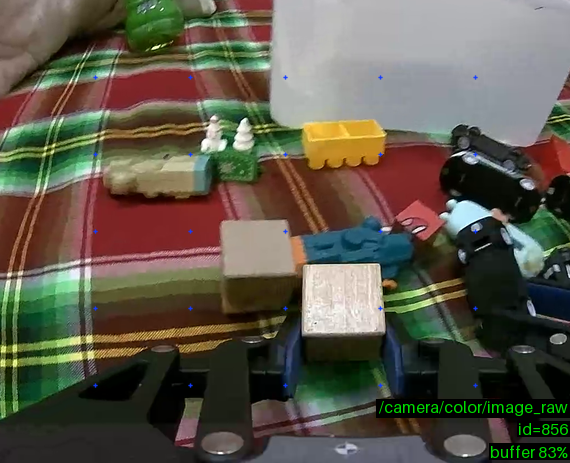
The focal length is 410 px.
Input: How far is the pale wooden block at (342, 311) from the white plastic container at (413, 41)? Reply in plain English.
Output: The estimated distance from the white plastic container at (413, 41) to the pale wooden block at (342, 311) is 0.198 m.
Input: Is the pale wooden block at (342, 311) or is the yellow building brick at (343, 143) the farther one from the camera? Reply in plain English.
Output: Measured from the camera, the farther of the pale wooden block at (342, 311) and the yellow building brick at (343, 143) is the yellow building brick.
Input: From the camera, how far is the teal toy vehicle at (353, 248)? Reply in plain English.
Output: The depth at the teal toy vehicle at (353, 248) is 0.182 m.
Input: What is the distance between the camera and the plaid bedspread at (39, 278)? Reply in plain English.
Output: Along the camera's viewing axis, the plaid bedspread at (39, 278) is 0.174 m out.
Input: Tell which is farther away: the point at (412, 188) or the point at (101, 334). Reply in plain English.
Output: Between the point at (412, 188) and the point at (101, 334), the one lying at greater depth is the point at (412, 188).
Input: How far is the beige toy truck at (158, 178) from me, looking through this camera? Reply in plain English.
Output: In camera coordinates, the beige toy truck at (158, 178) has a depth of 0.213 m.
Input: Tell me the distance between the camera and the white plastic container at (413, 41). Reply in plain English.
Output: In camera coordinates, the white plastic container at (413, 41) has a depth of 0.242 m.
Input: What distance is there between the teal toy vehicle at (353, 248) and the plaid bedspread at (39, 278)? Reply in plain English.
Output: The distance separating the teal toy vehicle at (353, 248) and the plaid bedspread at (39, 278) is roughly 0.153 m.
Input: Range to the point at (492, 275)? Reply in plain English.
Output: The camera's distance to the point at (492, 275) comes out to 0.163 m.
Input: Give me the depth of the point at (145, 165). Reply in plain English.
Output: The point at (145, 165) appears at a camera distance of 0.216 m.
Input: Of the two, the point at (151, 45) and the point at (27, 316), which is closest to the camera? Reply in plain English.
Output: Depth-wise, of the point at (151, 45) and the point at (27, 316), the nearer is the point at (27, 316).
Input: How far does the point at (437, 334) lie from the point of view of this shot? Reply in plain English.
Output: The distance between the lens and the point at (437, 334) is 0.175 m.
